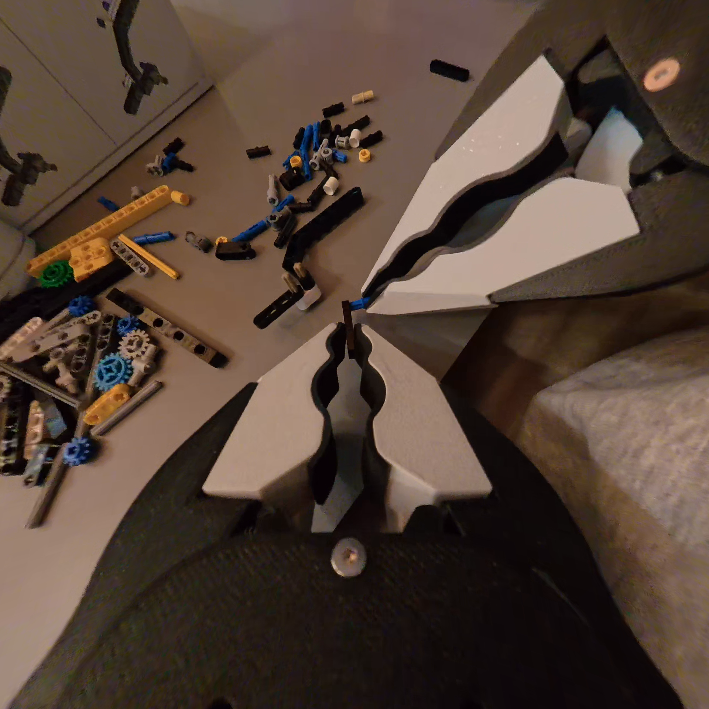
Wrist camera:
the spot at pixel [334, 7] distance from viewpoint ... 26.3 centimeters
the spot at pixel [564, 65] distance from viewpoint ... 8.6 centimeters
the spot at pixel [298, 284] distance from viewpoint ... 15.8 centimeters
